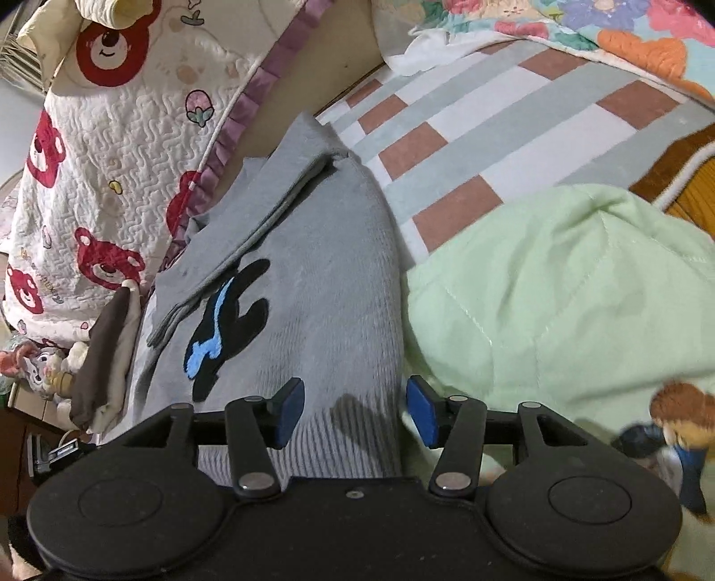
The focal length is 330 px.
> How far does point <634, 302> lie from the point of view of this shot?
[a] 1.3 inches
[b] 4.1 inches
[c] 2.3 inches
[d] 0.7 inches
[b]
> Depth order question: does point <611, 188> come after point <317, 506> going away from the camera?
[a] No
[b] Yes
[b]
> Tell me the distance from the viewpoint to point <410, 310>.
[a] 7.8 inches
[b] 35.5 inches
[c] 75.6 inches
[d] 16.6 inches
[a]
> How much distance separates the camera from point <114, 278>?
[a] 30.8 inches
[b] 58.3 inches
[a]
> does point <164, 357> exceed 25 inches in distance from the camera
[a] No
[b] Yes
[a]
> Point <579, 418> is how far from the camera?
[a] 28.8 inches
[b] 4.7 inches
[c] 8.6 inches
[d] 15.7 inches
[b]
